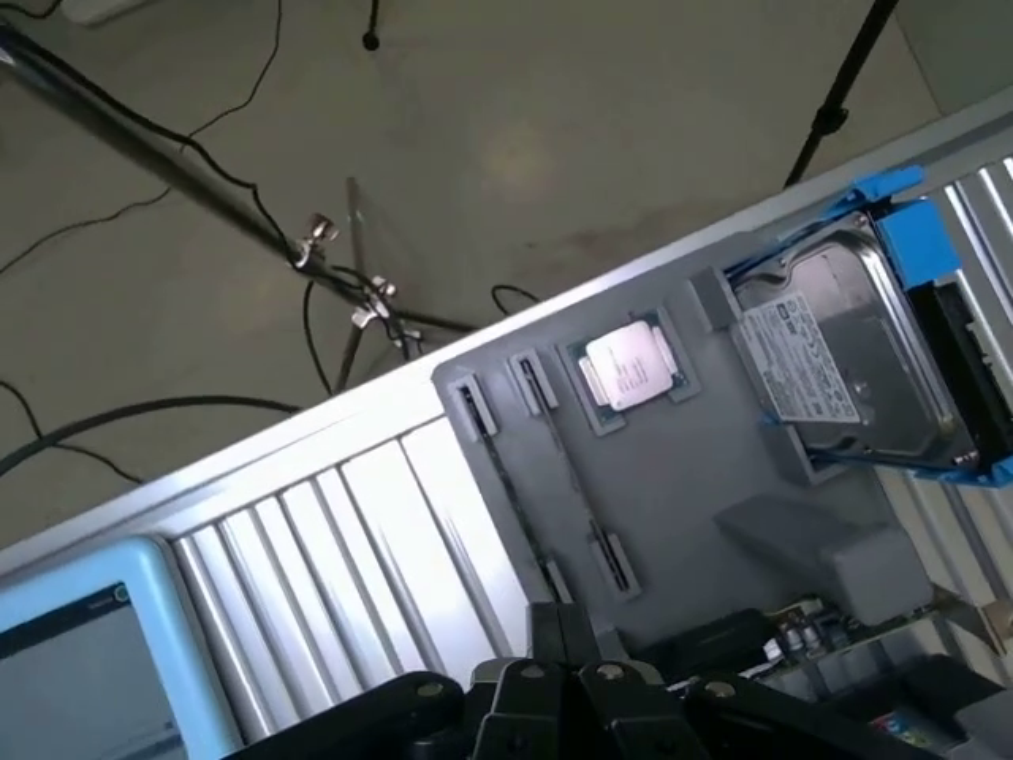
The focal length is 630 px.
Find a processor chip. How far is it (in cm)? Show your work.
Position in the image: (627, 364)
Edge pixels: (587, 383), (669, 349)
Apparent size = √((669 − 587)² + (383 − 349)²) = 89 px
Real size ≈ 5.0 cm
Distance from the camera = focal length × real size ÷ apparent size = 630 × 5.0 ÷ 89 = 35.4 cm
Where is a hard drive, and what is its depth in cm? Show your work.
Position in the image: (846, 371)
Edge pixels: (788, 247), (888, 463)
Apparent size = √((888 − 788)² + (463 − 247)²) = 238 px
Real size ≈ 10.1 cm
Distance from the camera = focal length × real size ÷ apparent size = 630 × 10.1 ÷ 238 = 26.7 cm
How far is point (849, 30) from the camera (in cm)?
126.3
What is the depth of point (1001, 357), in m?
0.370
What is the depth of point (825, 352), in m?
0.265
